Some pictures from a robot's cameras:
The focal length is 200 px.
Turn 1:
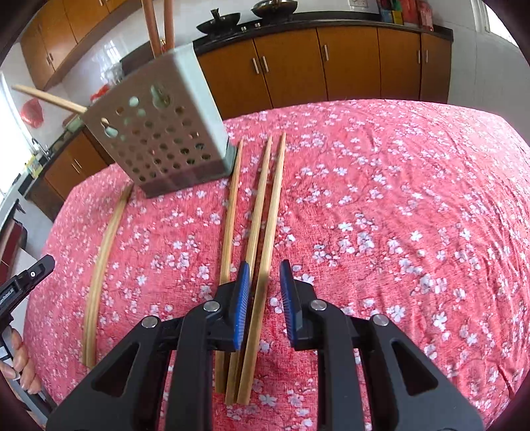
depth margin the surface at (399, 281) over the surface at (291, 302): 3.0 centimeters.
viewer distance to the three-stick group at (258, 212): 17.1 centimeters.
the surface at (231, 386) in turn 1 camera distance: 9.5 centimeters.
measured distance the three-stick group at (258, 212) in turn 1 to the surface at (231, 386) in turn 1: 13.6 centimeters.
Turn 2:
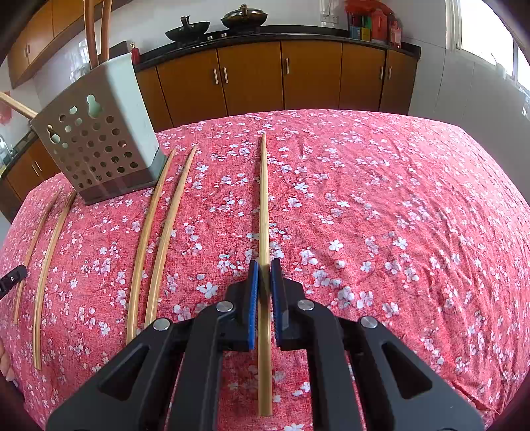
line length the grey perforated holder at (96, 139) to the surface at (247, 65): 119.2 centimeters.
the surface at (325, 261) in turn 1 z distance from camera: 13.6 centimeters.
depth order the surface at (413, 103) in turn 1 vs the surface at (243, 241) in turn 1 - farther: The surface at (413, 103) in turn 1.
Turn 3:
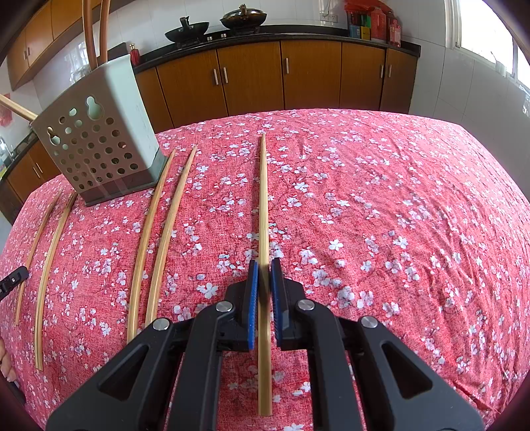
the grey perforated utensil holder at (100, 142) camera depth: 14.5 centimeters.
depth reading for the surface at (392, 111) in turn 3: 133.0 centimeters.
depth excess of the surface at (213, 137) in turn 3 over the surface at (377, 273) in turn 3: 13.8 centimeters.
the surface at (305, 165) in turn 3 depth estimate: 20.2 centimeters.
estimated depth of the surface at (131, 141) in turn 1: 16.9 centimeters.
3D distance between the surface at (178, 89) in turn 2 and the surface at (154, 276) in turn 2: 129.9 centimeters.
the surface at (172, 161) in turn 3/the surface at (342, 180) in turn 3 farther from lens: The surface at (172, 161) in turn 3.
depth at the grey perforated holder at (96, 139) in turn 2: 14.1 centimeters.
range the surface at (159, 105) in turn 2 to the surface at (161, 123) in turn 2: 14.0 centimeters.
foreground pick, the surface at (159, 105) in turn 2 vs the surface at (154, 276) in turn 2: The surface at (154, 276) in turn 2.
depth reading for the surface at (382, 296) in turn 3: 11.0 centimeters.
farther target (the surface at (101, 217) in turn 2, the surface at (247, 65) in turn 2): The surface at (247, 65) in turn 2.
